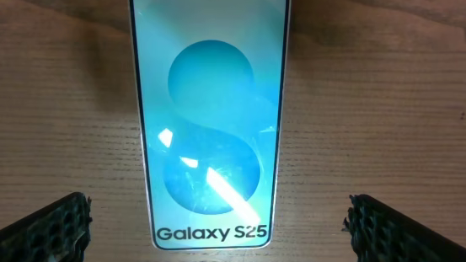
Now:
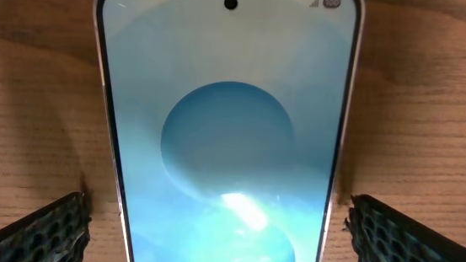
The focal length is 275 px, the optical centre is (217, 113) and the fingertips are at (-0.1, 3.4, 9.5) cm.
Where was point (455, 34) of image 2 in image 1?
[356, 12]
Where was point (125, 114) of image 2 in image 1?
[146, 65]
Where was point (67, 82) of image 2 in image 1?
[108, 44]
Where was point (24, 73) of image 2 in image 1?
[80, 38]
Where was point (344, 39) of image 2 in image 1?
[282, 14]
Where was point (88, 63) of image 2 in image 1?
[122, 31]
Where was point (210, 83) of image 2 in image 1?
[199, 41]
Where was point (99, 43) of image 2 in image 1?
[130, 19]
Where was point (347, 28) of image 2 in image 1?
[281, 6]
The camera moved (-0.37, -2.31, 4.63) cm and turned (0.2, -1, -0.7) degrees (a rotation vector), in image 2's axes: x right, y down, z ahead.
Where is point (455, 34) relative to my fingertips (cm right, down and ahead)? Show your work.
In image 1: (356, 12)
Lens distortion: small
Without the rotation = (356, 12) rotated by (-0.2, 1, 0.7) degrees = (363, 14)
Parallax in x = 363 - 455 = -92 px
Pixels from centre = 363 - 217 = 146 px
Depth = (focal length × move right - pixels from centre × move ahead) / parallax = (275 × (-0.37) - 146 × 4.63) / (-92) = (-101.75 - 675.98) / (-92) = -777.73 / (-92) = 8.5 cm
Right of the camera = (x - centre x) × depth / focal length = (455 - 217) × 8.5 / 275 = 7.4 cm
Down from the camera = (y - centre y) × depth / focal length = (34 - 113) × 8.5 / 275 = -2.4 cm
Offset = (right, down, depth) - fingertips = (7.4, -2.4, 8.5) - (-0.1, 3.4, 9.5) = (7.5, -5.8, -1.0) cm
Between the fingers? no
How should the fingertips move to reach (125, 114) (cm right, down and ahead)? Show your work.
In image 1: (146, 65)
Lens distortion: small
Without the rotation = (146, 65) rotated by (-0.2, 1, 0.7) degrees = (152, 65)
Parallax in y = 65 - 114 = -49 px
Pixels from centre = 65 - 113 = -48 px
Depth = (focal length × move down - pixels from centre × move ahead) / parallax = (275 × (-2.31) - (-48) × 4.63) / (-49) = (-635.25 - (-222.24)) / (-49) = -413.01 / (-49) = 8.4 cm
Right of the camera = (x - centre x) × depth / focal length = (125 - 217) × 8.4 / 275 = -2.8 cm
Down from the camera = (y - centre y) × depth / focal length = (114 - 113) × 8.4 / 275 = 0.0 cm
Offset = (right, down, depth) - fingertips = (-2.8, 0.0, 8.4) - (-0.1, 3.4, 9.5) = (-2.7, -3.4, -1.1) cm
Between the fingers? no
